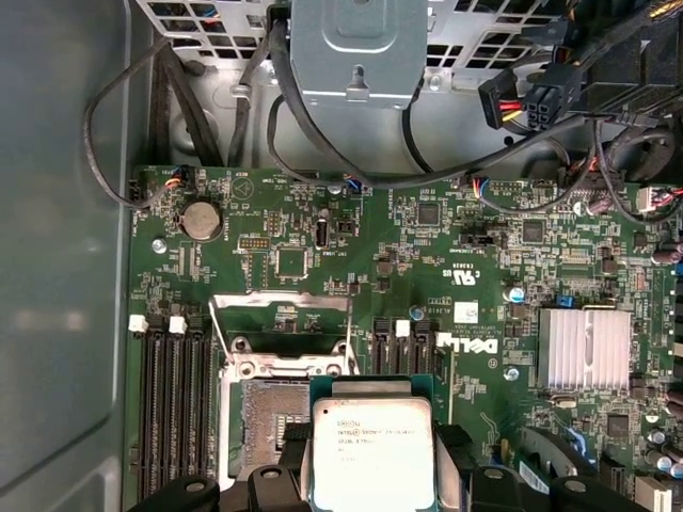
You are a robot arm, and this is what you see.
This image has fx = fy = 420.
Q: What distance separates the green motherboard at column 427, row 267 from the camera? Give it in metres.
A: Approximately 0.231 metres.
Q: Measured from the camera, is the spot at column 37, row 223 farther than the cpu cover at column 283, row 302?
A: no
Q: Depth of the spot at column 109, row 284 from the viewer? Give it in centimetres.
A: 21.5 centimetres.
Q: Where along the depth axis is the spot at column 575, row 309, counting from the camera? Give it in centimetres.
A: Somewhere near 22.5 centimetres.
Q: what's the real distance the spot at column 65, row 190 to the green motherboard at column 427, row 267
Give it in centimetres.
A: About 17.6 centimetres apart.
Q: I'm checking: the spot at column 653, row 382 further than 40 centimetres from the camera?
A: no
